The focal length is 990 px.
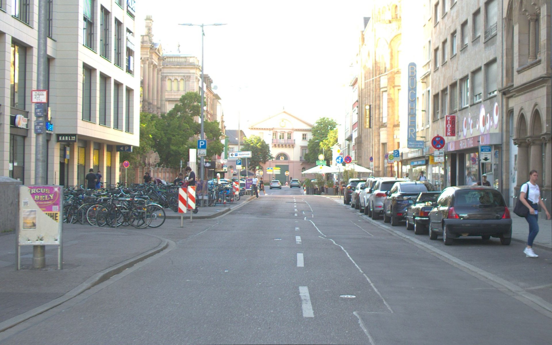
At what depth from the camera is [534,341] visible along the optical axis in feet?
33.8

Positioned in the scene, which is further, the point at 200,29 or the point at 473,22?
the point at 473,22

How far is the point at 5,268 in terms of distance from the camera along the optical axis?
52.4ft

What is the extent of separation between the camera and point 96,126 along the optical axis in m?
59.1

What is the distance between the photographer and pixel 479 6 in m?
51.0

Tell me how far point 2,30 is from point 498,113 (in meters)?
23.1

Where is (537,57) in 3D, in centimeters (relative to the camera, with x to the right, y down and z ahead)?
(1017, -429, 3808)

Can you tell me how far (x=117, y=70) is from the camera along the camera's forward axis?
65.5m

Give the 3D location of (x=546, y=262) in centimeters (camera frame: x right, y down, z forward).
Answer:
(562, 191, 2035)

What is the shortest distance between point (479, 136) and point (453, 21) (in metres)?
12.1

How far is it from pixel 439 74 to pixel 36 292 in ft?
182

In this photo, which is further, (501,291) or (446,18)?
(446,18)

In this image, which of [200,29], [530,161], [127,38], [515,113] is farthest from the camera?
[127,38]

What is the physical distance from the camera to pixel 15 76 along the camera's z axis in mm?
46809

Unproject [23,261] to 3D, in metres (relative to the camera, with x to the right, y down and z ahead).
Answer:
(-4.41, 1.62, 17.32)

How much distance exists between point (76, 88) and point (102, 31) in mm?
6596

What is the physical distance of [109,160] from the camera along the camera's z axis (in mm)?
71383

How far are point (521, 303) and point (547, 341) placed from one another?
3.52 metres

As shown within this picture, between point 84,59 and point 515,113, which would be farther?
point 84,59

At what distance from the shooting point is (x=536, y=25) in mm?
38057

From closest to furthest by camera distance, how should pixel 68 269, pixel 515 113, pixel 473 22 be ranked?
pixel 68 269 < pixel 515 113 < pixel 473 22

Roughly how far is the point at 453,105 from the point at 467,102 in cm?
686

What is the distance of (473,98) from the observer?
54101 millimetres
